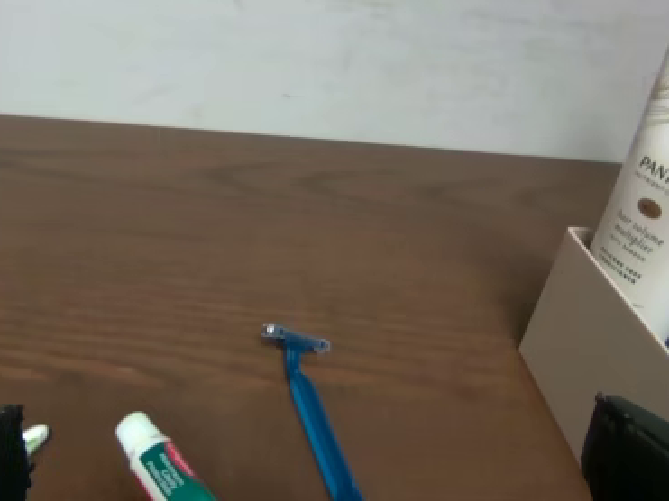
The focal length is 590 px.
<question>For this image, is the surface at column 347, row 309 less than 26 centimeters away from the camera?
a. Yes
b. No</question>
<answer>b.</answer>
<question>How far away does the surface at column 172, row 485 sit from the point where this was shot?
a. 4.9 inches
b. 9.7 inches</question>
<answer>b.</answer>
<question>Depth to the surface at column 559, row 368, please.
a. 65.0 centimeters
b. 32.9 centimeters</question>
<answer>b.</answer>
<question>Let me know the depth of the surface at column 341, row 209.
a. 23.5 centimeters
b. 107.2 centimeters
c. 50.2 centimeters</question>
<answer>c.</answer>
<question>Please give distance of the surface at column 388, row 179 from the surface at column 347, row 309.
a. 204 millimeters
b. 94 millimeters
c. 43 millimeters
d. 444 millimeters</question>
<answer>a.</answer>
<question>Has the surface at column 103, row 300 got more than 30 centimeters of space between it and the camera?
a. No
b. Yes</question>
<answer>b.</answer>
